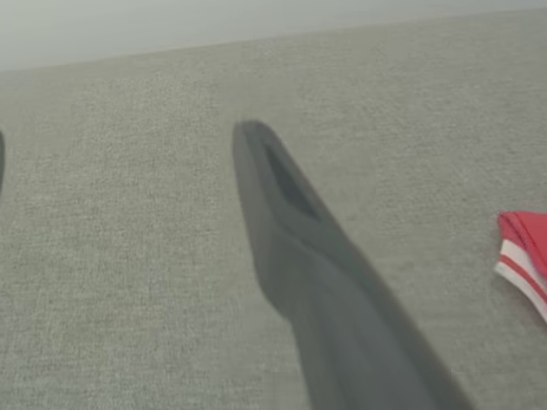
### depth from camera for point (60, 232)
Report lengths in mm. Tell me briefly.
The z-distance from the camera to point (60, 232) is 282 millimetres.

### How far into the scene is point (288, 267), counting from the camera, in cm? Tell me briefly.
The distance between the lens and point (288, 267) is 8 centimetres.

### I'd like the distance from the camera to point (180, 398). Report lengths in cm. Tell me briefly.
From the viewpoint of this photo, point (180, 398) is 22 centimetres away.

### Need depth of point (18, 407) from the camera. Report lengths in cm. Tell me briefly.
Point (18, 407) lies at roughly 22 centimetres from the camera.

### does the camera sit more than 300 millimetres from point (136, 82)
yes

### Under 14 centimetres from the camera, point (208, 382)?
no

